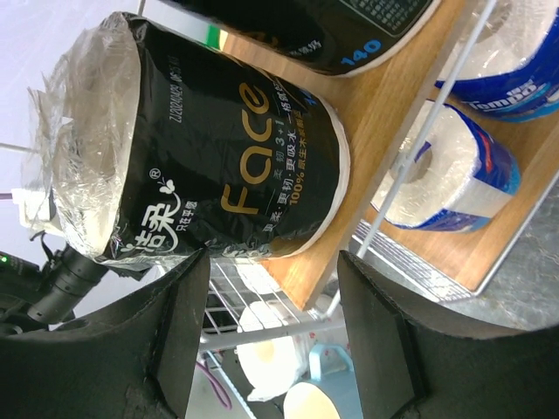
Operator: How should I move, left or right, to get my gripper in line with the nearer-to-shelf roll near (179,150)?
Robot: left
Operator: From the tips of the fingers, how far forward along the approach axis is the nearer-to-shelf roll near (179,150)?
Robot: 0.013 m
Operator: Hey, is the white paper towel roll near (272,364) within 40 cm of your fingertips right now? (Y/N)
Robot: Y
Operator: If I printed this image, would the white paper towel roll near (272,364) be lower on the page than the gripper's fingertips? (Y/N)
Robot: Y
